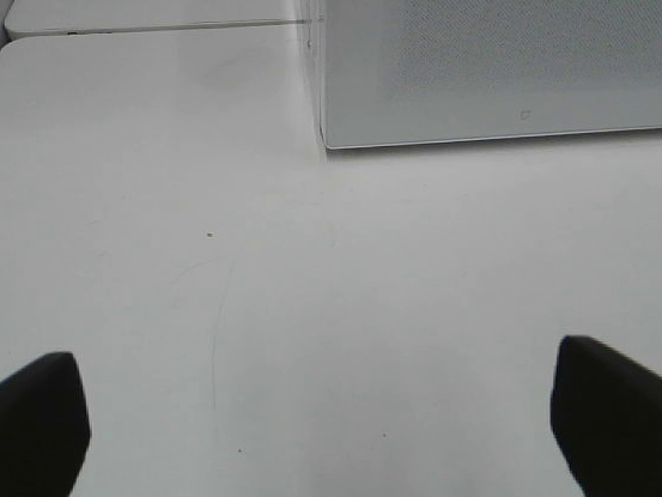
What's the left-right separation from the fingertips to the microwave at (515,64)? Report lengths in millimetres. 166 mm to the right.
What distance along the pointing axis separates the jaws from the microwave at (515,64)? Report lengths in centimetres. About 40.7 cm.
